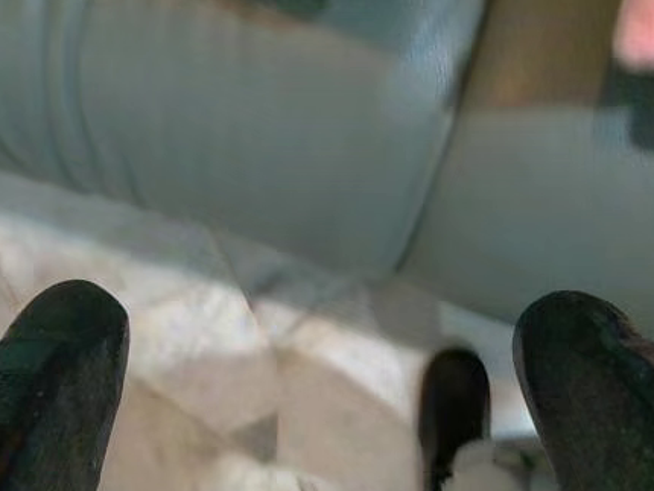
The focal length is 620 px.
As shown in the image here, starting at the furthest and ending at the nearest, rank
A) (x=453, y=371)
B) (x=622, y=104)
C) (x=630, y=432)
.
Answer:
(x=453, y=371), (x=622, y=104), (x=630, y=432)

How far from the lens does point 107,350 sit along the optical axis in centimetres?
8.8

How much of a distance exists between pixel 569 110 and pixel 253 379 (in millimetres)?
497

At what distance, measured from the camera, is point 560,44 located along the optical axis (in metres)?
0.23

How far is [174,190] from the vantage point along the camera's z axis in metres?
0.27

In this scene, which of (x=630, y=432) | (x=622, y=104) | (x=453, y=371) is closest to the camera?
(x=630, y=432)

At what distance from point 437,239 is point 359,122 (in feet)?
0.19

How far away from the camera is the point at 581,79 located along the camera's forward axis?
8.92 inches

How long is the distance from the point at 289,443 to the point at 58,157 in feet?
1.51

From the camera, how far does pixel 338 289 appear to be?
66.2 cm

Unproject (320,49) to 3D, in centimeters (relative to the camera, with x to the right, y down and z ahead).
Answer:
(-0.3, -7.2, 23.1)

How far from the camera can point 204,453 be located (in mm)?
648

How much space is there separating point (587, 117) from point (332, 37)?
95mm

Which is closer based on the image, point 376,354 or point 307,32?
point 307,32

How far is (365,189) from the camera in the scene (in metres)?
0.26

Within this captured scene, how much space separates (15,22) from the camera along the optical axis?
23.0 cm

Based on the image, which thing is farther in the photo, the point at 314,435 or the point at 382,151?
the point at 314,435

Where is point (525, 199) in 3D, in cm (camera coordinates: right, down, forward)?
(7.5, -1.7, 24.0)

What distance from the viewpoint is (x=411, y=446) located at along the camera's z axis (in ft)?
2.11

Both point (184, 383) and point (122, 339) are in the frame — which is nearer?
point (122, 339)

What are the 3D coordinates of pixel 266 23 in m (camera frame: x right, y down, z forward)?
(-0.022, -0.080, 0.227)

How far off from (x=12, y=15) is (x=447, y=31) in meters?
0.16

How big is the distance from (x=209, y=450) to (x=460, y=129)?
51.7 centimetres
